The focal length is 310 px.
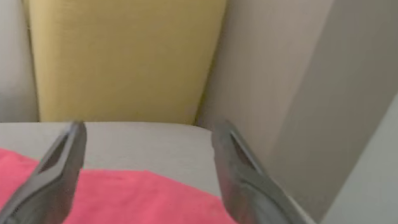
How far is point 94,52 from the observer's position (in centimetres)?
47.5

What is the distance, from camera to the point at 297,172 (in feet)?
1.769

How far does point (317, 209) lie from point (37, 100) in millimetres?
564

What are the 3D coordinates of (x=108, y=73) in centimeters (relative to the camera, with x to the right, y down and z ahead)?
(-14.9, -6.4, 49.9)

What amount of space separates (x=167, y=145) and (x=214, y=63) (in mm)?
237

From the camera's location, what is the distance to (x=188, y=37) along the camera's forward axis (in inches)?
20.99

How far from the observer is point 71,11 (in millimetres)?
441

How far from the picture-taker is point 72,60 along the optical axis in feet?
1.546

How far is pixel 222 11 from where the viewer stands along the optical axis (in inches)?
21.42

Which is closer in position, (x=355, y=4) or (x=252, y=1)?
(x=355, y=4)

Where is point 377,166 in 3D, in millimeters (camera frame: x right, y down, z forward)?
(279, 86, 545)

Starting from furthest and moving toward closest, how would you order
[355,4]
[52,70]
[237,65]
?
[237,65] → [52,70] → [355,4]

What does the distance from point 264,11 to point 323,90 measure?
0.490 feet

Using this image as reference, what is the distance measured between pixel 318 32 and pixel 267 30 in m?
0.091

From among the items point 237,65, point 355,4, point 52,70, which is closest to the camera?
point 355,4

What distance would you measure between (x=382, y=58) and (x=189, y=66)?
0.284 m

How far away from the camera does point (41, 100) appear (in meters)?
0.527

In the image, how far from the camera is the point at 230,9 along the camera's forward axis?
577mm

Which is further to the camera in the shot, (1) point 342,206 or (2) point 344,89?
(1) point 342,206

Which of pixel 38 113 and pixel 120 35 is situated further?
pixel 38 113

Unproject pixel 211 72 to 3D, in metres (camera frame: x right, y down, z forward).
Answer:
(0.024, -0.079, 0.629)

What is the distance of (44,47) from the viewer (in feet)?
1.607

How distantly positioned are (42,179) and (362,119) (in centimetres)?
52.9
